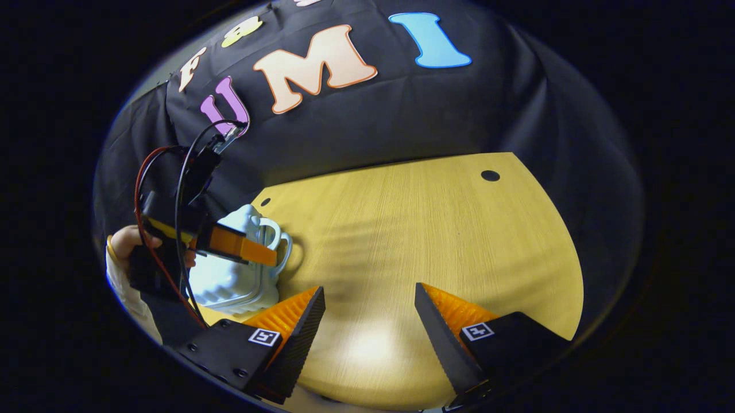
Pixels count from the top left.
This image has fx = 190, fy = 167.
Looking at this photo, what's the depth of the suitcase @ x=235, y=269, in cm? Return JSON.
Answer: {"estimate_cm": 26.6}
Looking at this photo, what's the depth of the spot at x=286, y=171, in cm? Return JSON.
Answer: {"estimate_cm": 73.3}
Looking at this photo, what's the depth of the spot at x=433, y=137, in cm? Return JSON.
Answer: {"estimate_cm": 51.7}
